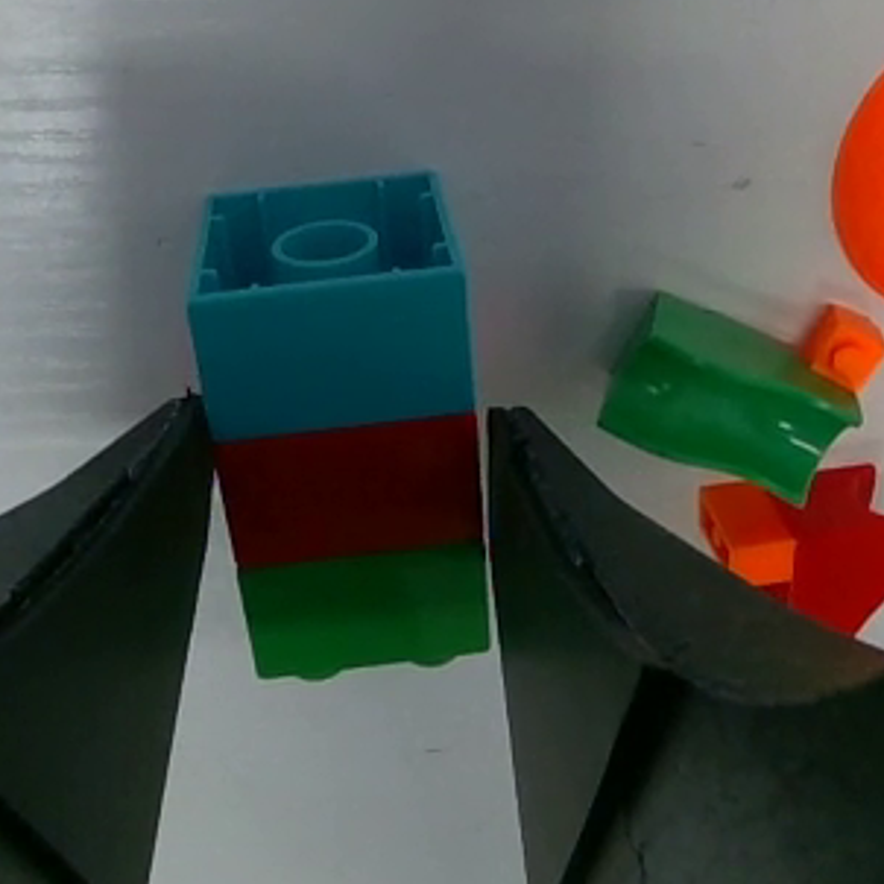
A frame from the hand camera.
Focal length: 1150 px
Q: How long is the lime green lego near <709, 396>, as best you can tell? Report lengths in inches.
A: close to 1.3 inches
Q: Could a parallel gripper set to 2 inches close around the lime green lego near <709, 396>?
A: yes
